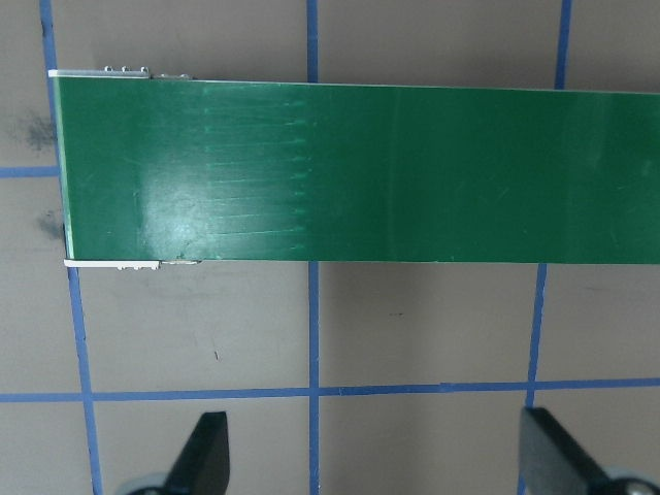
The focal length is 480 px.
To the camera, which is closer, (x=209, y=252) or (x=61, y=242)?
(x=209, y=252)

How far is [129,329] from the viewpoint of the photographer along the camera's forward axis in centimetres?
49.5

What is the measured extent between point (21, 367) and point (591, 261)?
1.897 feet

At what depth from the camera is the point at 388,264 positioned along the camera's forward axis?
49.6cm

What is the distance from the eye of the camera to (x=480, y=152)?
412 millimetres

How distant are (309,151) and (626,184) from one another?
285mm

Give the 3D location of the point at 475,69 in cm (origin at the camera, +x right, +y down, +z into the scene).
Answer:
(13.6, -17.0, 46.3)

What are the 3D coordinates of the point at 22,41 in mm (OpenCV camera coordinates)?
(-289, -187, 436)

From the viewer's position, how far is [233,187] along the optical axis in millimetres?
406

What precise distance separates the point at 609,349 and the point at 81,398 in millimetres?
577

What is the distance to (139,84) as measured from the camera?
0.385 m

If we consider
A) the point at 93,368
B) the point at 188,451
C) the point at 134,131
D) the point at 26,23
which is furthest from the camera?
the point at 93,368

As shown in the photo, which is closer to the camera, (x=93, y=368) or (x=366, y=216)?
(x=366, y=216)

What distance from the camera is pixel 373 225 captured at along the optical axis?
0.418 meters

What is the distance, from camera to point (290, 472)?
1.764 feet

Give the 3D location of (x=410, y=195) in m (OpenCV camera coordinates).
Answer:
(0.065, -0.043, 0.415)

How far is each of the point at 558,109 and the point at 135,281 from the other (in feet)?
1.413

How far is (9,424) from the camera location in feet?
1.668

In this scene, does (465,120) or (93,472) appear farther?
(93,472)

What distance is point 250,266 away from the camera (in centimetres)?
48.9

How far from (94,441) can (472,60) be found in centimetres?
56.1

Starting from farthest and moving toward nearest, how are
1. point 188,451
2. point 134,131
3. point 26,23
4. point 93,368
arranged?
1. point 93,368
2. point 26,23
3. point 134,131
4. point 188,451

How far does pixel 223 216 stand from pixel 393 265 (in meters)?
0.185
